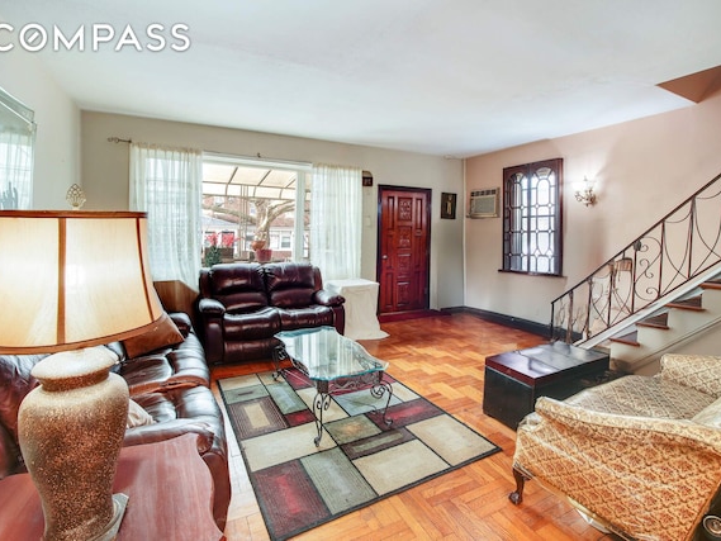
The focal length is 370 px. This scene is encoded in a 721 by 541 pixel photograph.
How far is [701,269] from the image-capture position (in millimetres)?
3413

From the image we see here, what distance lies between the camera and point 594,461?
1.45 meters

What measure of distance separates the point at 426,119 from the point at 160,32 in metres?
2.59

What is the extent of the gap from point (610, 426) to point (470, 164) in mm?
5271

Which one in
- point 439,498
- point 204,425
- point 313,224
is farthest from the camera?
point 313,224

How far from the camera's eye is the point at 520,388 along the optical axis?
2.39 metres

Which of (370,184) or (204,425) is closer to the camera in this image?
(204,425)

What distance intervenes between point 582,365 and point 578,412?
1.27 meters

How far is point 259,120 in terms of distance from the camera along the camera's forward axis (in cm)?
419

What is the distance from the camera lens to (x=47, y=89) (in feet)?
9.81

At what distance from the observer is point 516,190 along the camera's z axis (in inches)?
206

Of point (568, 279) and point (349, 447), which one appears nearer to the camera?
point (349, 447)

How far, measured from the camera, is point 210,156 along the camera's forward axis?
176 inches

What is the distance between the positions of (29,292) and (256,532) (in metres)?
1.44

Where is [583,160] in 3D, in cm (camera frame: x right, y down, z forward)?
(269, -133, 437)

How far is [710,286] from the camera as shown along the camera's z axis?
2.63 meters

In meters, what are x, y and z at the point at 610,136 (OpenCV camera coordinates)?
(2.83, -1.52, 4.09)

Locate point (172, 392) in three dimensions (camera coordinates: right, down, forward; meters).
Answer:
(-1.05, 0.68, 2.09)

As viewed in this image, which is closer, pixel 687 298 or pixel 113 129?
pixel 687 298

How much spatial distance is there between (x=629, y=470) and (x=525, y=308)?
13.2 ft

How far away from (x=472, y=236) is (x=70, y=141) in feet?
17.3

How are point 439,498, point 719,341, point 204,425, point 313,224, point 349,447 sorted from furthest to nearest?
point 313,224 → point 719,341 → point 349,447 → point 439,498 → point 204,425

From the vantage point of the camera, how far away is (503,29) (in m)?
2.20
